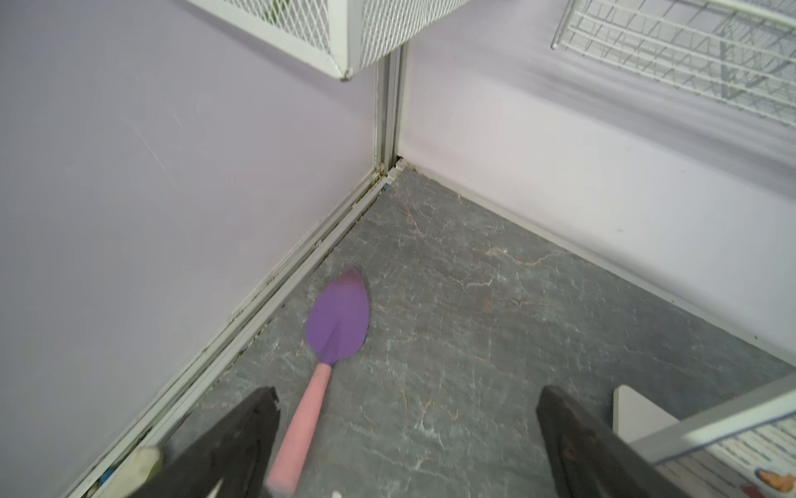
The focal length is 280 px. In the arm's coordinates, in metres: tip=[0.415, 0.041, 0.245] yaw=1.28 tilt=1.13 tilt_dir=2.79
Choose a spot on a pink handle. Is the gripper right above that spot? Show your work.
Pink handle: at (304, 423)
Spot straight below the gripper: (372, 452)
Gap right in the image ≈ -0.066 m
Gap up in the image ≈ 0.018 m
Image right, in the arm's axes = (cos(yaw), sin(yaw)) = (cos(1.28), sin(1.28)) = (0.287, 0.958)
Image up, in the arm's axes = (-sin(yaw), cos(yaw)) = (-0.958, 0.287)
Move = gap right * image right + gap up * image up = -0.066 * (0.287, 0.958) + 0.018 * (-0.958, 0.287) = (-0.036, -0.058) m
Goal = tip + move = (0.415, 0.041) + (-0.036, -0.058) = (0.379, -0.017) m
Distance to move = sqrt((-0.036)^2 + (-0.058)^2) = 0.068 m
Lined up (within 0.02 m)? 0.068 >= 0.02, so no
